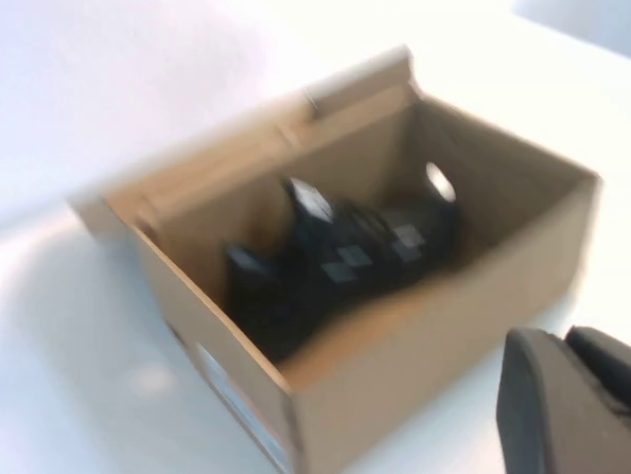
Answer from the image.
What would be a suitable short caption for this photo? Open cardboard box with dark contents
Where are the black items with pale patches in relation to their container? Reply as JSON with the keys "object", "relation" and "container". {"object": "black items with pale patches", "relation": "in", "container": "open cardboard box"}
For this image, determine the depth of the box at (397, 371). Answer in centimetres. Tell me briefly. The estimated depth of the box at (397, 371) from the camera is 43.9 centimetres.
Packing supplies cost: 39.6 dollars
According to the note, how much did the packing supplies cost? The packing supplies cost 39.6 dollars.
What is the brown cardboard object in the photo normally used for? It is normally used for storing or shipping things.
